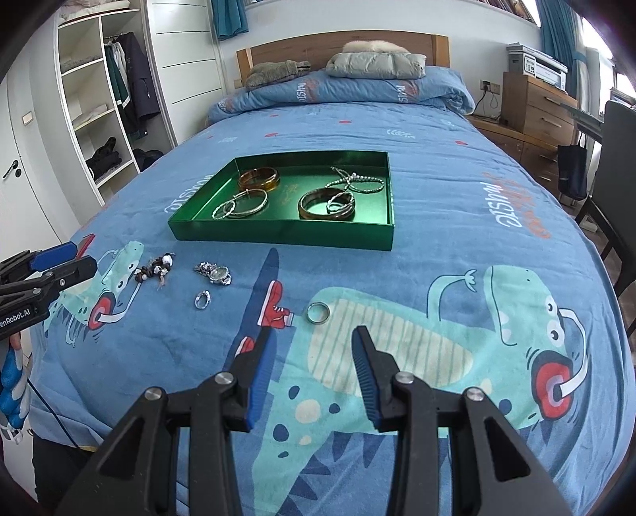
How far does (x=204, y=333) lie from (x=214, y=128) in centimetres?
119.0

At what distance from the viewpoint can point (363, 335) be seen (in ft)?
0.348

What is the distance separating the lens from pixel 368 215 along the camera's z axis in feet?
0.987

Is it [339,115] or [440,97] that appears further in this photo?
[440,97]

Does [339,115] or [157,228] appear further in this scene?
[339,115]

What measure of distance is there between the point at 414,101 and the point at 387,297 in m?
1.269

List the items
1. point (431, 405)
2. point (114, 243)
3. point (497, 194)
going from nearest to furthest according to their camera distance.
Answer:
1. point (431, 405)
2. point (497, 194)
3. point (114, 243)

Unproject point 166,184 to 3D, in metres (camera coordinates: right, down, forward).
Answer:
(-0.387, -0.216, 0.523)

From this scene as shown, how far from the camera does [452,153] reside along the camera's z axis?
46.2 cm

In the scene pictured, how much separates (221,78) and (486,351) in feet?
7.650

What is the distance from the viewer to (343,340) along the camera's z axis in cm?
19.5

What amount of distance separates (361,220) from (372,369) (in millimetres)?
235

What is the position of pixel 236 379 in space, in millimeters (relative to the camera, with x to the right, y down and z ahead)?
(-27, 39, 75)

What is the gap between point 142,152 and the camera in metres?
1.206

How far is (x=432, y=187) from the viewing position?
343 millimetres

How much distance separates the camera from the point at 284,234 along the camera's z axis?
268mm

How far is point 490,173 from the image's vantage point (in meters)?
0.380
